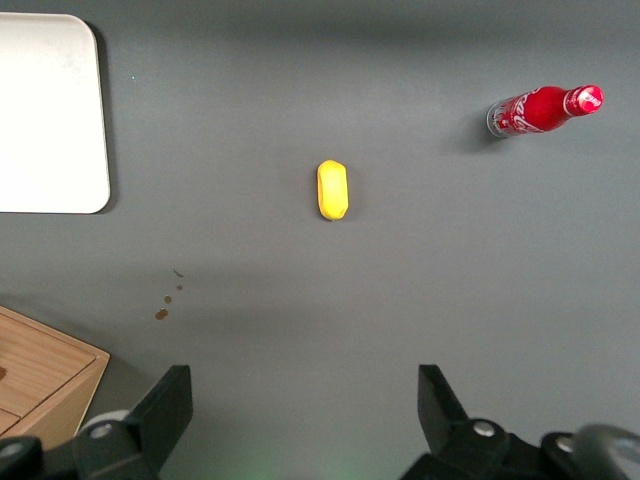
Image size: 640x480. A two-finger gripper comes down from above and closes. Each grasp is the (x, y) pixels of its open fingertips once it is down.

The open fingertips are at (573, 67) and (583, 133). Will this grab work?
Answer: Yes

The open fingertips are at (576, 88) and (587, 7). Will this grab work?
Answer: No

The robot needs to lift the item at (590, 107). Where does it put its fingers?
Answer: [[559, 141], [568, 65]]

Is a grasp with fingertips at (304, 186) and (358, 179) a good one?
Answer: Yes

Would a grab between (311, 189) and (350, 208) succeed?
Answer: Yes

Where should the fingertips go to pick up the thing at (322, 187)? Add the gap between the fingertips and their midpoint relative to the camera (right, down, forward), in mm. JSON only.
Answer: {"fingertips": [[311, 191], [353, 188]], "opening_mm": 60, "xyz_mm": [11, -72, 550]}

